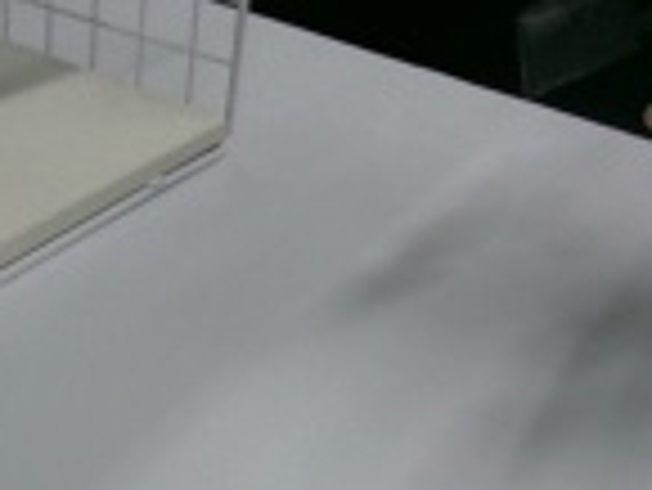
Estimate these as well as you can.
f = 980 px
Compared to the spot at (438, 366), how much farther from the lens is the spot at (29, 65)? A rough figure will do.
122 mm.
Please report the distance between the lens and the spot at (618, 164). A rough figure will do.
491 mm.
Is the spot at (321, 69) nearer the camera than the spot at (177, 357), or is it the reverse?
The spot at (177, 357).
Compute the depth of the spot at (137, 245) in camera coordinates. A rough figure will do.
348 mm.
